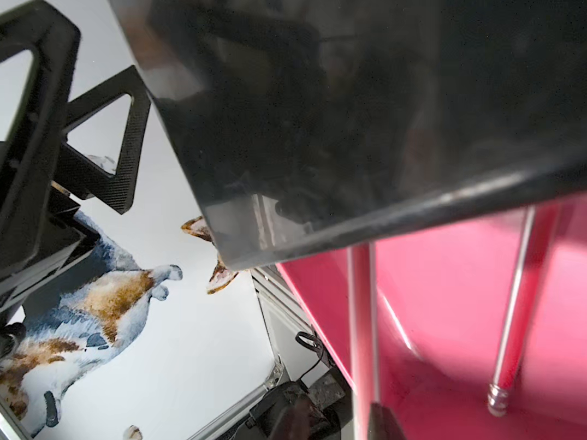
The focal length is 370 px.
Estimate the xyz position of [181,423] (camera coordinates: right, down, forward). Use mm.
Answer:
(-211, 365, 742)

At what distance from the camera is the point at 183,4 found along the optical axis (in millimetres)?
86

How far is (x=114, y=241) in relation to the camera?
58.9cm

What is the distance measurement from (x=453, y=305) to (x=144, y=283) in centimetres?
57.9

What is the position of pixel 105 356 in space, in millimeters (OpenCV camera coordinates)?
(-294, 202, 629)

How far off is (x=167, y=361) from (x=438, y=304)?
644 mm

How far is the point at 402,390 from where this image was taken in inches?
6.83

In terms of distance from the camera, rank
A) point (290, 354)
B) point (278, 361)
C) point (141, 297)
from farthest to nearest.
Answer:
1. point (278, 361)
2. point (290, 354)
3. point (141, 297)

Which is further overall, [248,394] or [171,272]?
[248,394]

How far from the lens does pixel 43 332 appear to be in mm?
573

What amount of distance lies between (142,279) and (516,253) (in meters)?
0.610

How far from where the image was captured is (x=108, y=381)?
644mm

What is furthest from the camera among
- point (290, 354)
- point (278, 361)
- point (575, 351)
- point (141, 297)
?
point (278, 361)

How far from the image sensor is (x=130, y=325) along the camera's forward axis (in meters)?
0.637

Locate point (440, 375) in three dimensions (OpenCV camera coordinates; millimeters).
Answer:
(70, 68, 165)

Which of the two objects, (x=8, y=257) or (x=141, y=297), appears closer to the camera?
(x=8, y=257)

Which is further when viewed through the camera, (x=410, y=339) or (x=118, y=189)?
(x=118, y=189)

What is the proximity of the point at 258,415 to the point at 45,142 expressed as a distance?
0.403 m

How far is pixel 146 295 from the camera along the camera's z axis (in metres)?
0.638

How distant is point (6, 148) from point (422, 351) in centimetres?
17.2

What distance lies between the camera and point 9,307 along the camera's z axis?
180mm

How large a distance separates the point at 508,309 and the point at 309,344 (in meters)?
0.480

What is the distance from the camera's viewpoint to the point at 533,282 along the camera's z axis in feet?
0.350
